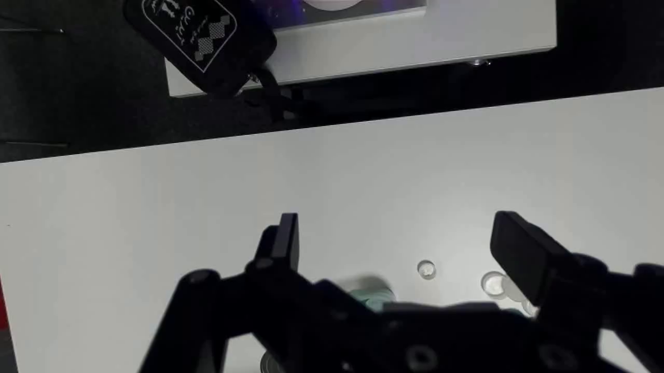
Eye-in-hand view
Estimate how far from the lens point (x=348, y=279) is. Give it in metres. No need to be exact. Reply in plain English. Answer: The distance from the camera to point (x=348, y=279) is 0.60 m.
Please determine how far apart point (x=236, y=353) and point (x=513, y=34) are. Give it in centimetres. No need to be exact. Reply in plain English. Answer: A straight line from point (x=236, y=353) to point (x=513, y=34) would be 70 cm long.
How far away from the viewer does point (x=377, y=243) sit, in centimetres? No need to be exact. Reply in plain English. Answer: The distance between the lens and point (x=377, y=243) is 59 cm.
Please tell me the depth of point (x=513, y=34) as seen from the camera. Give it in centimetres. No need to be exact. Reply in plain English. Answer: The z-distance from the camera to point (x=513, y=34) is 52 cm.
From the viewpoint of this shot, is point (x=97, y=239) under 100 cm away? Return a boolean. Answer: true
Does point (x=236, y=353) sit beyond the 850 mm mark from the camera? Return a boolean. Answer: false
